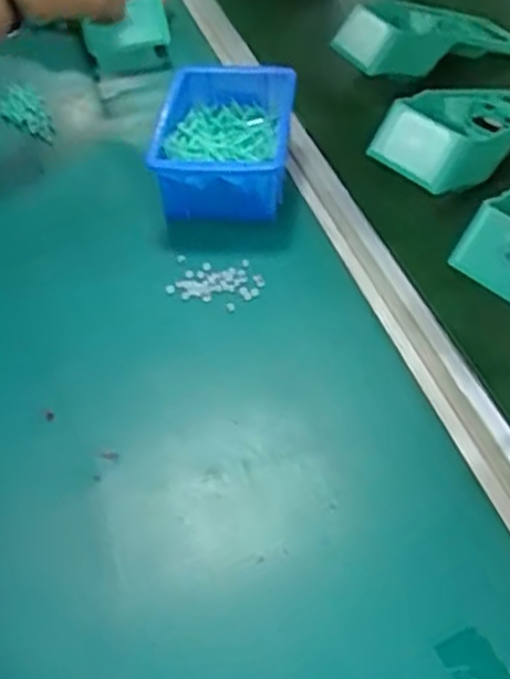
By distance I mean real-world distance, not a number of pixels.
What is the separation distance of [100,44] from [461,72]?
1.153ft

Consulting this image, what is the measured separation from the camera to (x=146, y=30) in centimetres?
73.0

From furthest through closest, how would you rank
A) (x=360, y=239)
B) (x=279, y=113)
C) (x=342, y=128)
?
(x=342, y=128), (x=279, y=113), (x=360, y=239)

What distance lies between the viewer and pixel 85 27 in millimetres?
688

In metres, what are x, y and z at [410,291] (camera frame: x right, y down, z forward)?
(0.106, -0.033, 0.515)

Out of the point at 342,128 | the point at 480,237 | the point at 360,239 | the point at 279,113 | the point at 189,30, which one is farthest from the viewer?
the point at 189,30

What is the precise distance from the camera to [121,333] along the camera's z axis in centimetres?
52.3

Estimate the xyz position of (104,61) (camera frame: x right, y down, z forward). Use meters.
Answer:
(-0.147, -0.272, 0.750)

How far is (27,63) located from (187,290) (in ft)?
1.100

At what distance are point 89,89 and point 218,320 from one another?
13.65 inches

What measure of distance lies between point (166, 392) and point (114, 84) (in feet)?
1.243

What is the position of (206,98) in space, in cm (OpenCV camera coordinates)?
(-4.0, -19.9, 63.3)

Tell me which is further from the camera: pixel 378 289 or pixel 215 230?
pixel 215 230

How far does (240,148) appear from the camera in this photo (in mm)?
573

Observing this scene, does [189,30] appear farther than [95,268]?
Yes

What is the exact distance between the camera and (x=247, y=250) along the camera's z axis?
0.544 metres

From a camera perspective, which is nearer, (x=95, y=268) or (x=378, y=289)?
(x=378, y=289)

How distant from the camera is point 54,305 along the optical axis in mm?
545

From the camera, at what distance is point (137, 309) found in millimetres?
526

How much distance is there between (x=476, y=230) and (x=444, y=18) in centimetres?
38.0

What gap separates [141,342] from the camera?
514 millimetres

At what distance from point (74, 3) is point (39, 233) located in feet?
0.767

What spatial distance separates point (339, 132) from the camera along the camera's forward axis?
682mm
